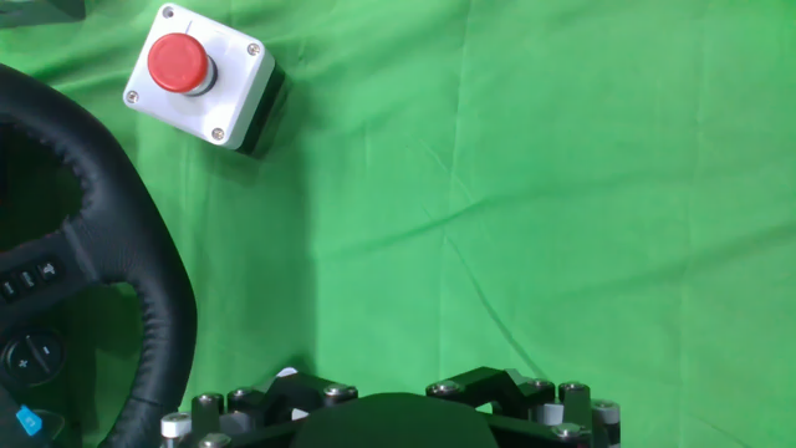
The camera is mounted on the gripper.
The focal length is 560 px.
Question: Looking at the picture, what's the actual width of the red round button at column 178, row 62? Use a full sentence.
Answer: The red round button at column 178, row 62 measures 3.4 cm across.

